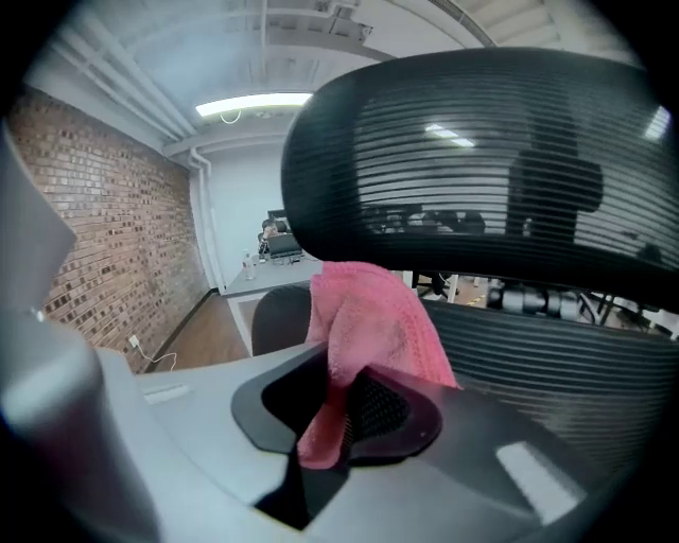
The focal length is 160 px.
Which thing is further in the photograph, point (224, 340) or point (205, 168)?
point (205, 168)

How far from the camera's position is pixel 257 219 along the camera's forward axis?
249.7 cm

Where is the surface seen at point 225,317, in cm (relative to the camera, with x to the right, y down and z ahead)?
(-153.4, 68.5, 183.4)

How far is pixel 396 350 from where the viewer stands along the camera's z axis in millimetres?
80

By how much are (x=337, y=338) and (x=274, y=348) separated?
107 millimetres

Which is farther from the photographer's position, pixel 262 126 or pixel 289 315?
pixel 262 126

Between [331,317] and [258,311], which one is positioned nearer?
[331,317]

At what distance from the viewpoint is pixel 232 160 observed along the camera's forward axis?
2.064 meters

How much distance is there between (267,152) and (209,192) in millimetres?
1170

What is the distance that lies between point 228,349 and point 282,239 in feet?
4.087

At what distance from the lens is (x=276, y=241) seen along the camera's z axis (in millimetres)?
1535

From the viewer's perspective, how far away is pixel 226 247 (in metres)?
2.419

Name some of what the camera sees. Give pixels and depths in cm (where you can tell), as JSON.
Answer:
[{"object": "headrest", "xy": [479, 147]}, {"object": "crumpled pink cloth", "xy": [371, 330], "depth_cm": 8.5}]

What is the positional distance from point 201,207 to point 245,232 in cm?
95.3

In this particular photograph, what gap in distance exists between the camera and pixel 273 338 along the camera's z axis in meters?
0.157

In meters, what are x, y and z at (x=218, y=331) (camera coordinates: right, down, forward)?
(-1.432, 0.763, 1.545)

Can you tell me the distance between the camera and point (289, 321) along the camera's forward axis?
149mm

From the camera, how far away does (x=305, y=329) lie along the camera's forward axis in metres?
0.140
